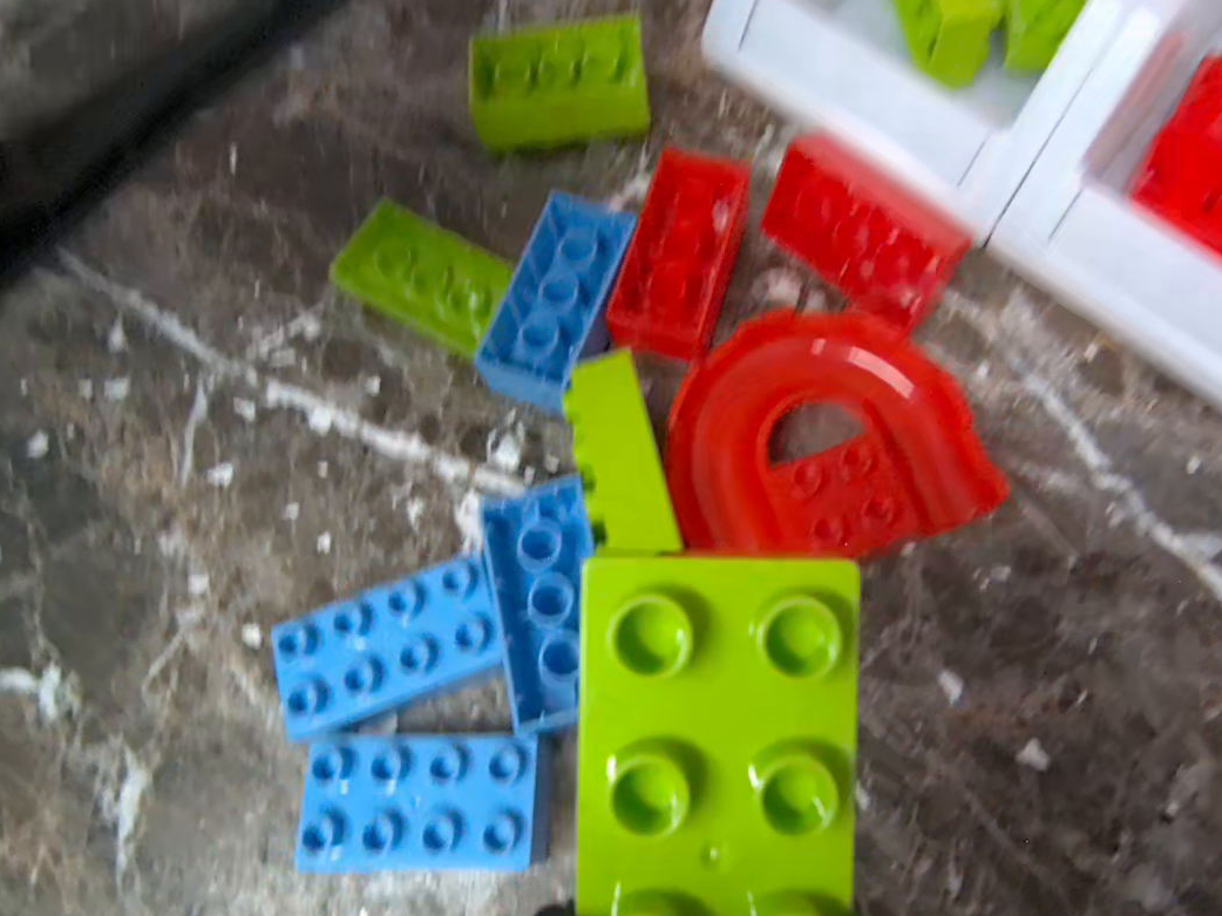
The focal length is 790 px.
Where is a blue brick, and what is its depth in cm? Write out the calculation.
Pixel: (550, 321)
Edges: (519, 399), (603, 208)
Apparent size = √((603 - 519)² + (399 - 208)²) = 209 px
Actual size ≈ 6.9 cm
Distance = focal length × actual size / apparent size = 790 × 6.9 / 209 = 26.1 cm
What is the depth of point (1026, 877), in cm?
21.7
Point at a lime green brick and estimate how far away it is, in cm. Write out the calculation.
Pixel: (558, 82)
Edges: (471, 97), (645, 73)
Apparent size = √((645 - 471)² + (97 - 73)²) = 176 px
Actual size ≈ 6.5 cm
Distance = focal length × actual size / apparent size = 790 × 6.5 / 176 = 29.2 cm
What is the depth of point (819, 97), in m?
0.263
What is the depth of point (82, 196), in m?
0.126
